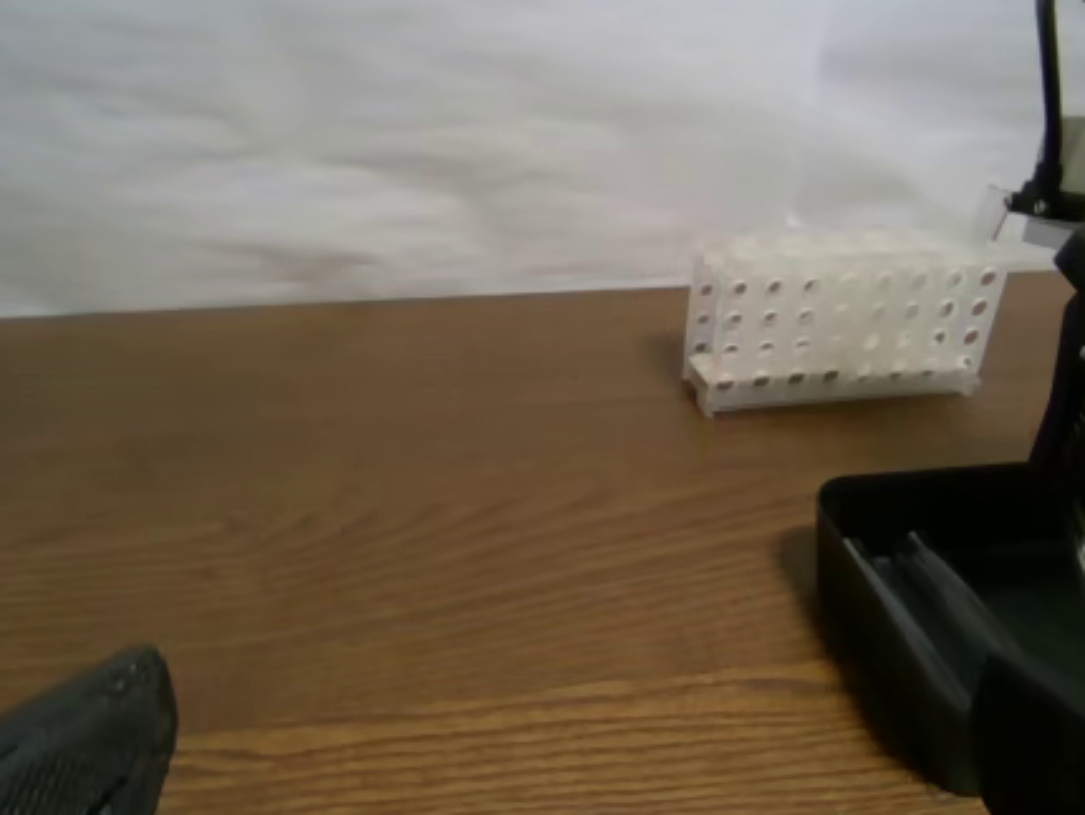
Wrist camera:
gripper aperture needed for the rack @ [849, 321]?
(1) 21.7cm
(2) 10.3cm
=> 2
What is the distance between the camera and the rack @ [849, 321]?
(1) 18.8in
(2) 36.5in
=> 1
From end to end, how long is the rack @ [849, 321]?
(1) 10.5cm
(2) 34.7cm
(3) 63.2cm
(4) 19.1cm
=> 4
